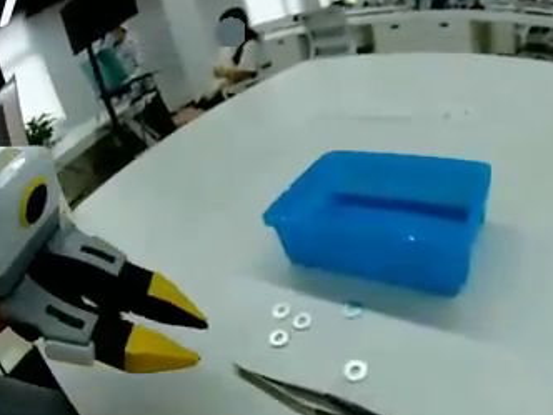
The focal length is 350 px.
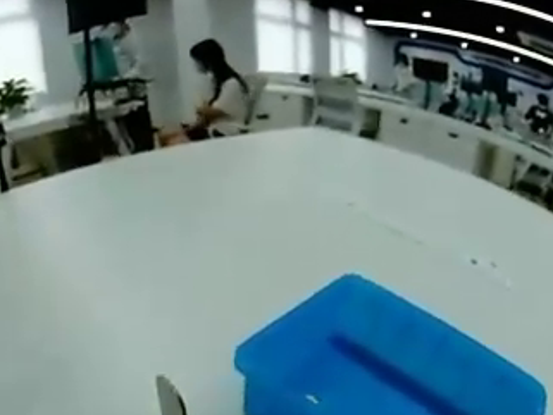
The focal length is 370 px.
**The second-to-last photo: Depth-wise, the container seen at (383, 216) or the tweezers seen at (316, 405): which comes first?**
The tweezers

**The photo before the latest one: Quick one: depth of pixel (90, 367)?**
29 centimeters

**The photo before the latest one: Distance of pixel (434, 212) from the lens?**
31 centimeters

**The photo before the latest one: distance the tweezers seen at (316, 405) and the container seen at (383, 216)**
19 centimeters

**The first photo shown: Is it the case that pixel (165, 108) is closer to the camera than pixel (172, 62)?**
Yes

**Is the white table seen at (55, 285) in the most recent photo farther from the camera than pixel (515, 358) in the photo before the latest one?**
Yes

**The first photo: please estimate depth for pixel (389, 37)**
244 centimeters

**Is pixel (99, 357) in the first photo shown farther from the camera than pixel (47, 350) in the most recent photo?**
No

